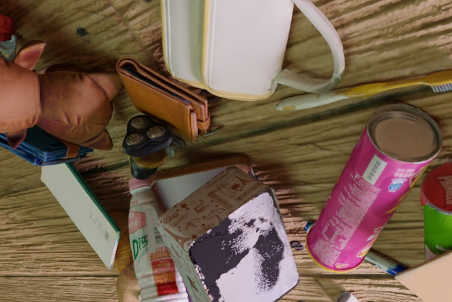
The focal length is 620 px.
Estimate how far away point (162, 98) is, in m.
0.689
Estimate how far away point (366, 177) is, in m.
0.613
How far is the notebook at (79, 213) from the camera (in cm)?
100.5
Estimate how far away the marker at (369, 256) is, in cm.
76.5
